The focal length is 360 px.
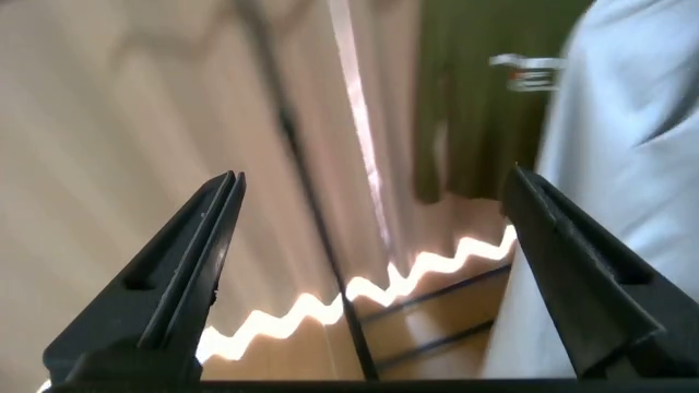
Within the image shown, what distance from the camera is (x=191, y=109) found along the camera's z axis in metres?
0.67

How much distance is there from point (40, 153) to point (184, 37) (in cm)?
34.8

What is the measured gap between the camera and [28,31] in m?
0.54

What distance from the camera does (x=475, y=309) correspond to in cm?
112.6

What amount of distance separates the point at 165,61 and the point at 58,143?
25.5 cm

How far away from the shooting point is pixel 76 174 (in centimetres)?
68.7

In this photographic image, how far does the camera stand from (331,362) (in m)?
1.08

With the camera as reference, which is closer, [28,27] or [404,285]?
[28,27]

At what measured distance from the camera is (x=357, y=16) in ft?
2.10

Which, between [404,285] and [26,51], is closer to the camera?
[26,51]

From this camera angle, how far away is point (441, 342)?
1075 millimetres

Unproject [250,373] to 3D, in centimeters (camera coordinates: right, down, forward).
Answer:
(-30.0, 55.3, 109.9)

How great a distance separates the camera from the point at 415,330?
1.11 meters

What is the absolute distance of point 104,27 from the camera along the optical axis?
558 mm

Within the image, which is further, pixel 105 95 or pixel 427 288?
pixel 427 288

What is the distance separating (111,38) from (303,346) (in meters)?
0.95

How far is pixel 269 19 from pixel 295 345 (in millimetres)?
943

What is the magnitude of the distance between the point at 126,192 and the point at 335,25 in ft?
1.80

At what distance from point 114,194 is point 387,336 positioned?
0.85 m

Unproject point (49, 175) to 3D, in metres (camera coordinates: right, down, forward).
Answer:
(-0.576, -0.043, 0.679)

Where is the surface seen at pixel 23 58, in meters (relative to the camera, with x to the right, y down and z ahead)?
(-0.514, -0.221, 0.558)
